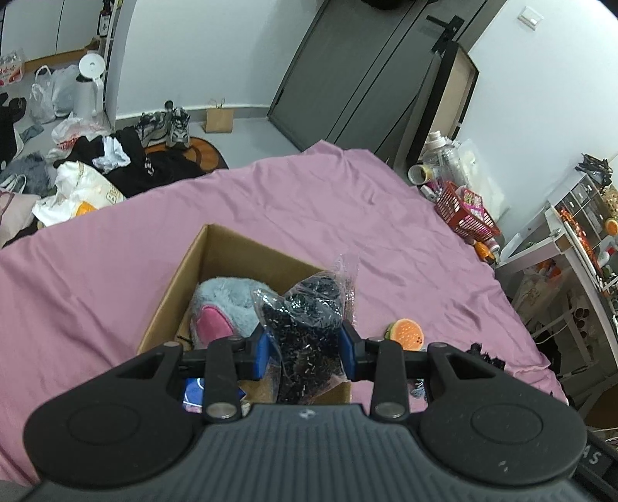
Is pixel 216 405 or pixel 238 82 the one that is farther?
pixel 238 82

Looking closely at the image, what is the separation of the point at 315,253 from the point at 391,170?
40.5cm

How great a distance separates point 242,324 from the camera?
0.707ft

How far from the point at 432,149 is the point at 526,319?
2.221ft

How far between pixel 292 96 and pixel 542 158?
1.26 m

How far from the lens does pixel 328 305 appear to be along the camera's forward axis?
136 mm

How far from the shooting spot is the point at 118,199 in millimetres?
561

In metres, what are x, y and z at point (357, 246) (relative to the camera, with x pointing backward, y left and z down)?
(-0.438, -0.078, -0.017)

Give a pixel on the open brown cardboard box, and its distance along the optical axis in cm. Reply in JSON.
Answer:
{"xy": [216, 270], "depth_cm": 27.9}

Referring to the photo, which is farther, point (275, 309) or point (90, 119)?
point (90, 119)

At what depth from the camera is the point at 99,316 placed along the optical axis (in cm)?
22.3

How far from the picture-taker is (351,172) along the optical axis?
1.784 feet

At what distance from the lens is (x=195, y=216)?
342 millimetres

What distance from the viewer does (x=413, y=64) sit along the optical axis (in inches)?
36.42

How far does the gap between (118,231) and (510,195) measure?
1.16 metres

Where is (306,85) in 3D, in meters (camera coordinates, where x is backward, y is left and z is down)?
(-1.311, -0.004, -0.897)

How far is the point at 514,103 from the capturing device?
28.46 inches

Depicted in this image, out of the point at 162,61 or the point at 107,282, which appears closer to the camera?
the point at 107,282

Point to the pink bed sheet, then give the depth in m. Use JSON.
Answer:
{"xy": [115, 270], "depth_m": 0.259}
